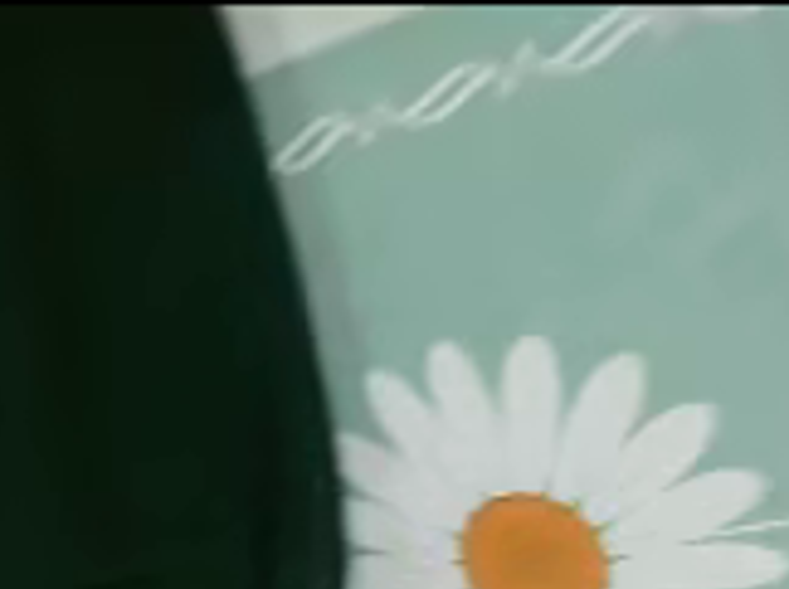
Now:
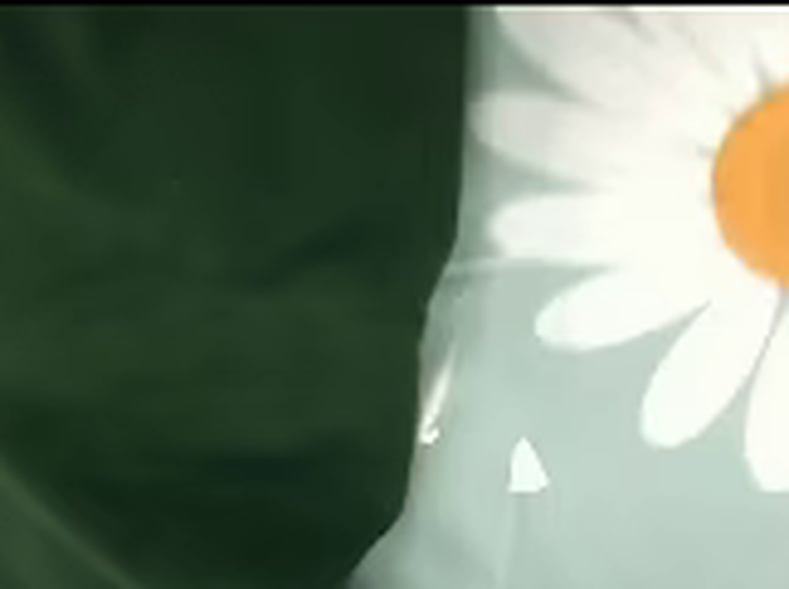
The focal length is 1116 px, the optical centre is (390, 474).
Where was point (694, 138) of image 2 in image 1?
[449, 530]
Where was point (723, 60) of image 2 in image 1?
[463, 489]
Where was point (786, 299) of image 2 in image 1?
out of view
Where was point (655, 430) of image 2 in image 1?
out of view
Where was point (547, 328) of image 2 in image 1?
out of view
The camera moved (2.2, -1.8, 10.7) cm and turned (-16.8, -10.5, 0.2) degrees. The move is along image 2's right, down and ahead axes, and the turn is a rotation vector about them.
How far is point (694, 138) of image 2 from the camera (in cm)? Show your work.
In image 1: (449, 530)
Lens distortion: small
Without the rotation = (449, 530) rotated by (16.8, 10.5, -0.2) degrees = (665, 193)
Shift in y = 193 - 138 = 55 px
Pixels from centre = 193 - 474 = -281 px
Depth = (focal length · move down - pixels from centre · move ahead) / shift = (1116 · (-1.8) - (-281) · 10.7) / 55 = (-2008.8 - (-3006.7)) / 55 = 997.9 / 55 = 18.1 cm
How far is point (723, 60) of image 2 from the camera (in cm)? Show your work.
In image 1: (463, 489)
Lens distortion: small
Without the rotation = (463, 489) rotated by (16.8, 10.5, -0.2) degrees = (682, 147)
Shift in y = 147 - 60 = 87 px
Pixels from centre = 147 - 474 = -327 px
Depth = (focal length · move down - pixels from centre · move ahead) / shift = (1116 · (-1.8) - (-327) · 10.7) / 87 = (-2008.8 - (-3498.9)) / 87 = 1490.1 / 87 = 17.1 cm
